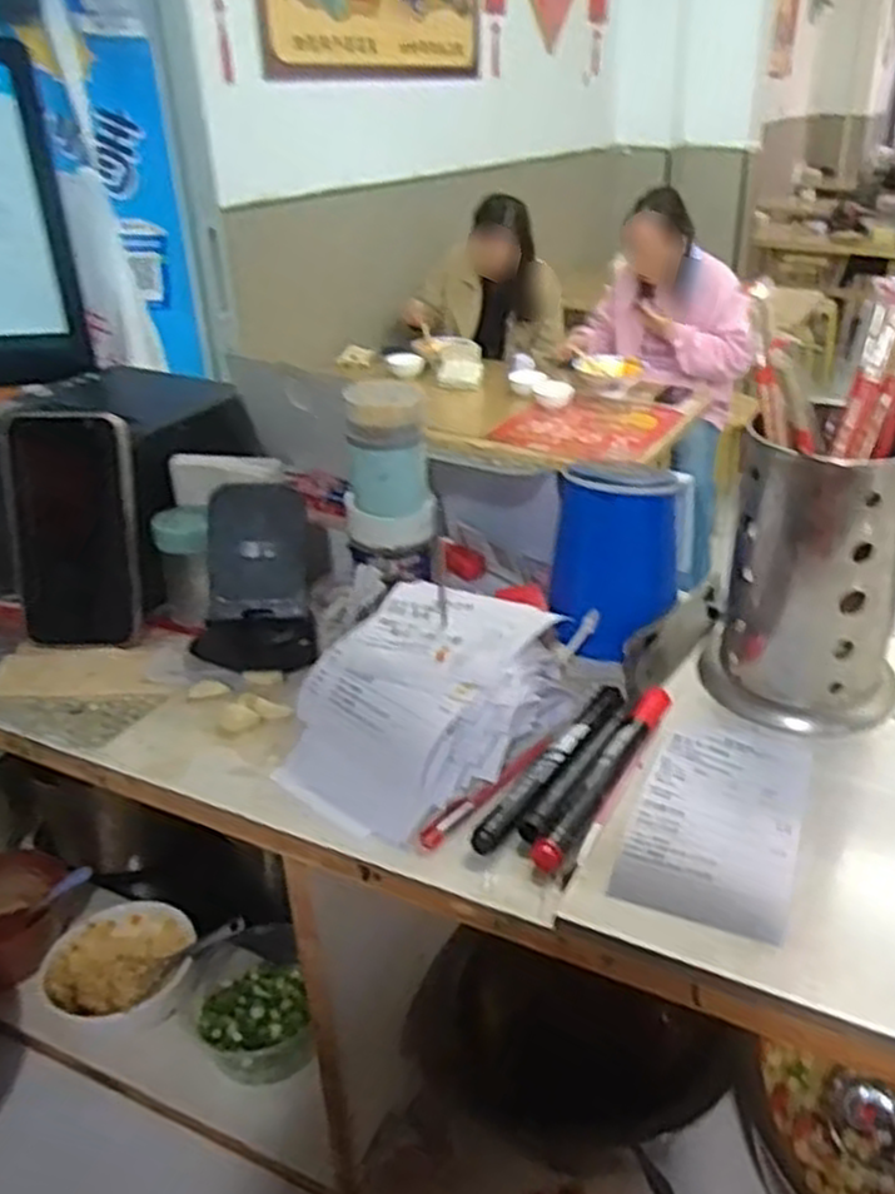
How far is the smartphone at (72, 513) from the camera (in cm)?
60.1
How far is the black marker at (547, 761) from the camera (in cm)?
51.8
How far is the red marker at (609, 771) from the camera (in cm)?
50.8
